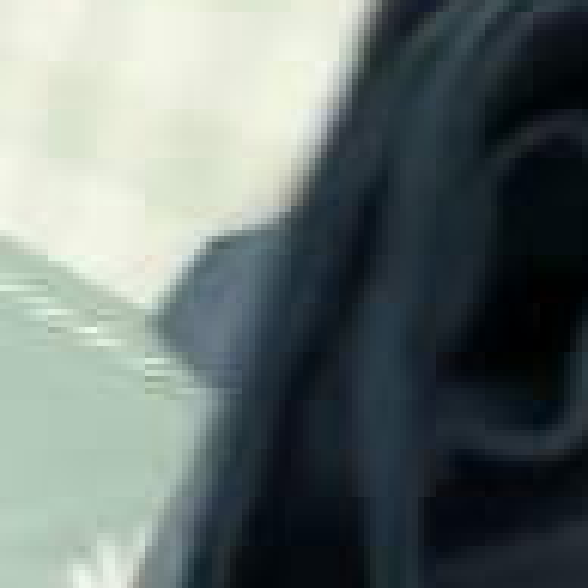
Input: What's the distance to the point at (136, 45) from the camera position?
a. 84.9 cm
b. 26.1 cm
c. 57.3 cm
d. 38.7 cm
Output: c.
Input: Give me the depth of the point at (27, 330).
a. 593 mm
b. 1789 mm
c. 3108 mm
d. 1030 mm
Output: a.
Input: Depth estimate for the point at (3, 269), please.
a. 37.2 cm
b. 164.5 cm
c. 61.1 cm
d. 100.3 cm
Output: c.
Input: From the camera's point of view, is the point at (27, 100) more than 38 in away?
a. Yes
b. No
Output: b.
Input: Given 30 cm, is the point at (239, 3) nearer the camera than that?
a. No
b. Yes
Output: a.
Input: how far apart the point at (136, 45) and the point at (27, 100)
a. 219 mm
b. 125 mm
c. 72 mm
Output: c.
